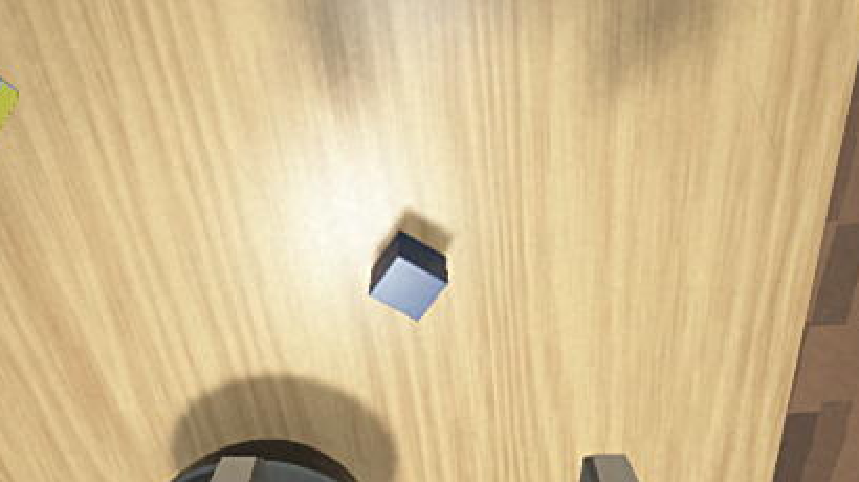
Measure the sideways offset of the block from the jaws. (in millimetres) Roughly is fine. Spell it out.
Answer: Five millimetres left.
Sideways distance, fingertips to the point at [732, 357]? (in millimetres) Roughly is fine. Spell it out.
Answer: One hundred forty millimetres right.
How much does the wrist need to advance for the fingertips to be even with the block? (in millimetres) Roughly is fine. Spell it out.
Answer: Ninety-four millimetres.
